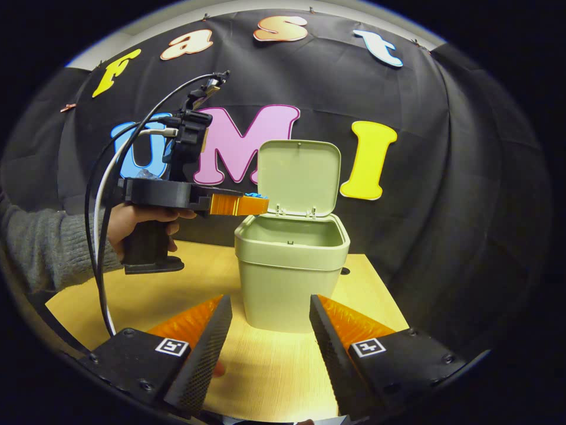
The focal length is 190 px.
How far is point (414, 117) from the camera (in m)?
0.429
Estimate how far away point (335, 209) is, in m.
0.636
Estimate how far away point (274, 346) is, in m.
0.325
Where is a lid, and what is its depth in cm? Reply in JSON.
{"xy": [298, 163], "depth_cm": 41.6}
